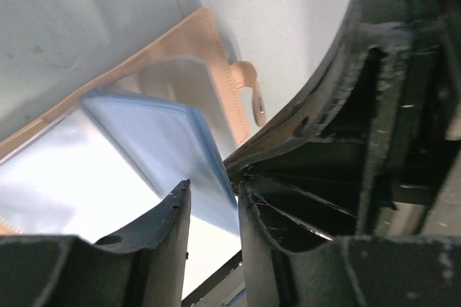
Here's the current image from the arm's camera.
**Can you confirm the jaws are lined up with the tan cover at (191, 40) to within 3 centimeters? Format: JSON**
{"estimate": false}

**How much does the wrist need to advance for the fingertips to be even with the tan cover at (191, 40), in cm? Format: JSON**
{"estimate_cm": 7}

